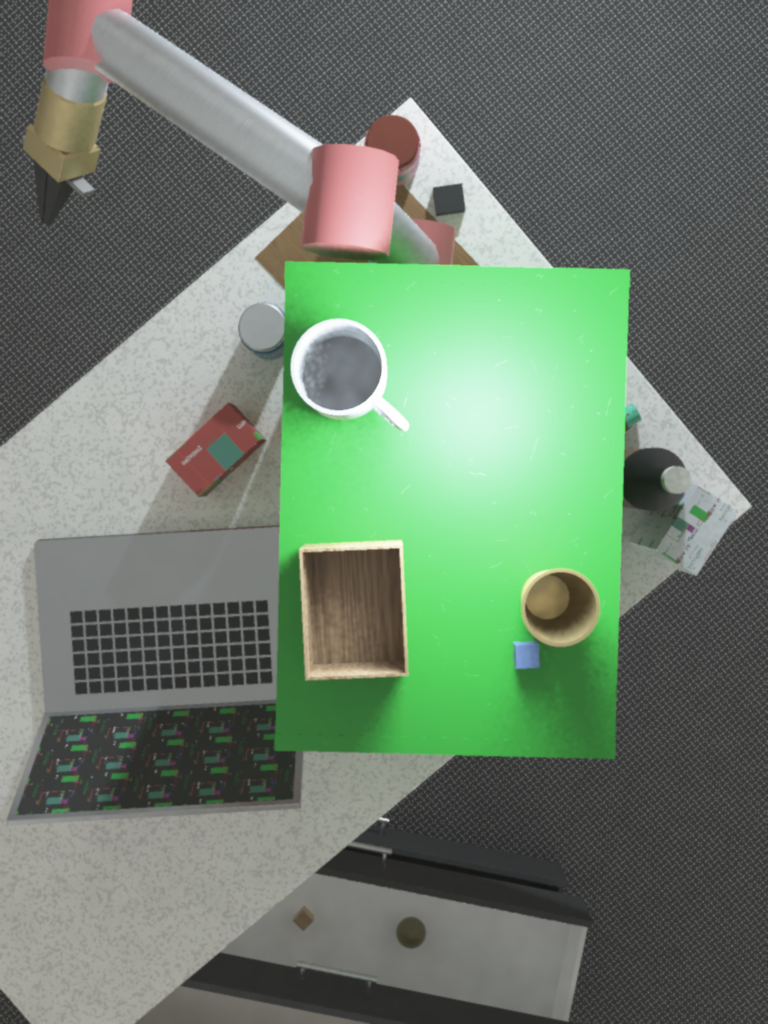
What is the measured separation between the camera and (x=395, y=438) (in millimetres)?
1162

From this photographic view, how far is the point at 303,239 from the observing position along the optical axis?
1187 millimetres

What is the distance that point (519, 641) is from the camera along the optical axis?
1.168 meters

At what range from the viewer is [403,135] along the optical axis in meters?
1.590

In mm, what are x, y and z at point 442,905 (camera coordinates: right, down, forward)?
(103, 696, 2259)

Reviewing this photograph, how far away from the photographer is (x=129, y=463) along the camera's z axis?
5.591ft

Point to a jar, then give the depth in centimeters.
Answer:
(397, 143), 159.0 centimeters

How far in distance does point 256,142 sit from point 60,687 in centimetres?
82.9

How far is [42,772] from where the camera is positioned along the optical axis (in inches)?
62.58

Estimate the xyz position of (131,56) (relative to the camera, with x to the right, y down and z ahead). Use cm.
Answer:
(-24.6, -44.4, 124.4)

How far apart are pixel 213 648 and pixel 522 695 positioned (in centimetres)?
63.8

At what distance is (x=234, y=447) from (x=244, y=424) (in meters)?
0.032

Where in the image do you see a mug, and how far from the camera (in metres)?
(343, 372), 1.156 metres

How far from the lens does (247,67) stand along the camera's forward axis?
8.150 ft

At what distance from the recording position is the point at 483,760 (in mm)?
2526

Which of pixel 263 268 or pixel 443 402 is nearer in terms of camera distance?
pixel 443 402

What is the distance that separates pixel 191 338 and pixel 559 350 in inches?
27.01

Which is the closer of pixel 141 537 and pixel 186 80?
pixel 186 80

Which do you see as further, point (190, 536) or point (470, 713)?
point (190, 536)
